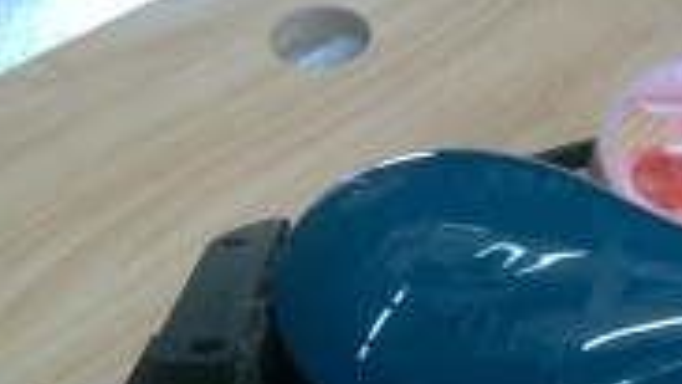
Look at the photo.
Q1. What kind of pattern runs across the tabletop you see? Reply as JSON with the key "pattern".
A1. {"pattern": "wood grain"}

Q2. What's the depth of the spot at pixel (x=188, y=203) in this frame? Answer in meters.
A2. 0.333

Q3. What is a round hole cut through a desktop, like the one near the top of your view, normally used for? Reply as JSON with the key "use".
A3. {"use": "passing cables through the desk"}

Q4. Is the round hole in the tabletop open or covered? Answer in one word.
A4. Open

Q5. which of the spot at pixel (x=437, y=121) and the glossy blue teardrop-shaped pump cap located at (x=531, y=311) does the camera see from farther away
A5. spot at pixel (x=437, y=121)

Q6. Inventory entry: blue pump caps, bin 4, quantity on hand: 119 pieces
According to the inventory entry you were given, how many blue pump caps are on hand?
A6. There are 119 pieces on hand.

Q7. I want the depth gap: how far behind the spot at pixel (x=46, y=296) is the spot at pixel (x=113, y=39)? Answer in meters.
A7. 0.107

